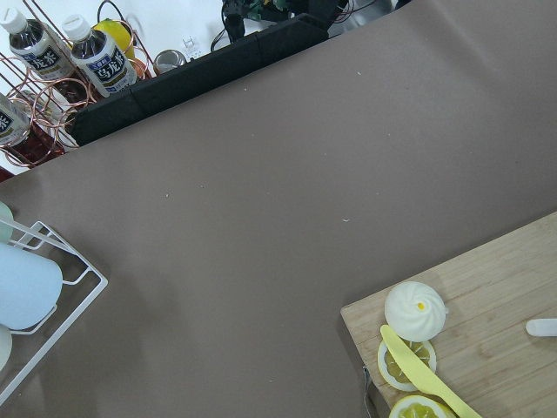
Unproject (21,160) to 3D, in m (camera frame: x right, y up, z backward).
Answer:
(-0.382, 0.075, -0.599)

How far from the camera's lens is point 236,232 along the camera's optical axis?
49.5 centimetres

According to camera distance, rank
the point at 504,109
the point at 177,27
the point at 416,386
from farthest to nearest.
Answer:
the point at 177,27
the point at 504,109
the point at 416,386

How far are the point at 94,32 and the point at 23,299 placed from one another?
34.9cm

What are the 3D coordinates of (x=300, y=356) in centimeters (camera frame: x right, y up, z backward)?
(2.3, -15.4, -43.1)

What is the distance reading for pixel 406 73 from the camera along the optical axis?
0.55 metres

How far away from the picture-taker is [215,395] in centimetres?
42.6

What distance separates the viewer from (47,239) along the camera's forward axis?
48.2 cm

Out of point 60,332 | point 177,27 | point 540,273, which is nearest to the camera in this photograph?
point 540,273

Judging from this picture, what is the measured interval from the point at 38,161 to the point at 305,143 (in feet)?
1.35

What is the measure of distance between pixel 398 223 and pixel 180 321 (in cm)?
27.6

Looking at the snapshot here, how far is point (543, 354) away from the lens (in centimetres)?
39.7

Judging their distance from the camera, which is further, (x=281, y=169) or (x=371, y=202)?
(x=281, y=169)

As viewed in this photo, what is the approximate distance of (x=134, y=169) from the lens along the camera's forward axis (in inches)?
21.49

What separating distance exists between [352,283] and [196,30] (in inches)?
20.37

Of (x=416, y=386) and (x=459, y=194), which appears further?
(x=459, y=194)

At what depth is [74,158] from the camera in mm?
563

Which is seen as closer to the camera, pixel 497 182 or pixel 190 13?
pixel 497 182

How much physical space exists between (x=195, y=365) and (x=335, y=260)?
19.3 centimetres

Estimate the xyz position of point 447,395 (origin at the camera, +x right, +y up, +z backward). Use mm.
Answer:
(158, -173, -378)

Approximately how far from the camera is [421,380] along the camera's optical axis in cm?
38.5

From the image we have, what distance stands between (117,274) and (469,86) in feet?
1.68

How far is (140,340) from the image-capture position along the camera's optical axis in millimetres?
457
